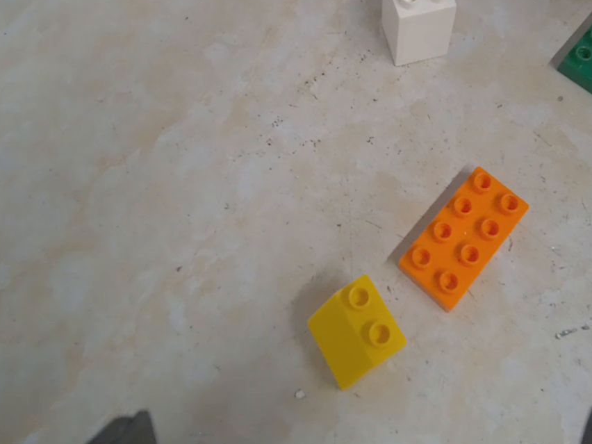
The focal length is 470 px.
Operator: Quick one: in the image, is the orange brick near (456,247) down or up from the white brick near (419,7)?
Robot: down
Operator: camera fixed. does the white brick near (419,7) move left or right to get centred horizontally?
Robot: left
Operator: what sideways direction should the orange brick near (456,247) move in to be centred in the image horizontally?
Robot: left
